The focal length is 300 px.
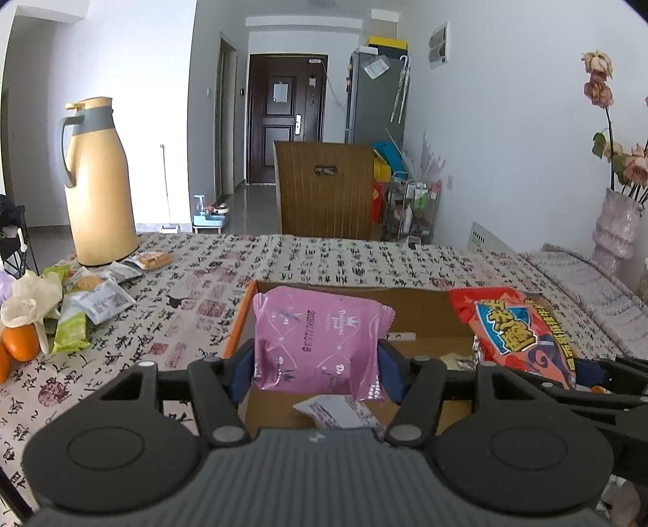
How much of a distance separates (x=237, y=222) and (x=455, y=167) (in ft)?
6.730

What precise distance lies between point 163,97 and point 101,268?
2.381m

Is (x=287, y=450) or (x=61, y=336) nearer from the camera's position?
(x=287, y=450)

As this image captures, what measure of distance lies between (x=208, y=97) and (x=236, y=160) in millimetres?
1338

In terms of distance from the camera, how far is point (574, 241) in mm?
733

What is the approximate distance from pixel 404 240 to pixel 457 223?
44.4cm

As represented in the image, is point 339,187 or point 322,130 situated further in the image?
point 322,130

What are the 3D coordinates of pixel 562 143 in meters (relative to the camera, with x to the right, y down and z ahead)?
(0.869, -0.456, 0.744)

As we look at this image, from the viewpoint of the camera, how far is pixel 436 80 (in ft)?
5.873

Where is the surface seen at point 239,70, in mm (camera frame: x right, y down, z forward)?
(-1081, -2756, 3395)

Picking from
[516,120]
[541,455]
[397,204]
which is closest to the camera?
[541,455]

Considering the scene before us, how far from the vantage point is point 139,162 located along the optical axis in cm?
228.1

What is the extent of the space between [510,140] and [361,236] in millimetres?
836

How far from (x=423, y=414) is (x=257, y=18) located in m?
4.759

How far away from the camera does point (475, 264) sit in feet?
1.840

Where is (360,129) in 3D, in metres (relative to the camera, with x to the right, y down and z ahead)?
(0.404, -1.365, 2.679)

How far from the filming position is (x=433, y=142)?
6.469 ft

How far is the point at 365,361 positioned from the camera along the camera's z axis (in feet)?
0.419

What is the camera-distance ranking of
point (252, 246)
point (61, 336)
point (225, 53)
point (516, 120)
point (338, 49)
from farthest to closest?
point (338, 49), point (225, 53), point (516, 120), point (252, 246), point (61, 336)

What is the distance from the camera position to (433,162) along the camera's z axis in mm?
1986

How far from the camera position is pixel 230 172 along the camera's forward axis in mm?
3600

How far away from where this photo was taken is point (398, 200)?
6.705ft

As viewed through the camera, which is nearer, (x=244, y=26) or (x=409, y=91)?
(x=409, y=91)
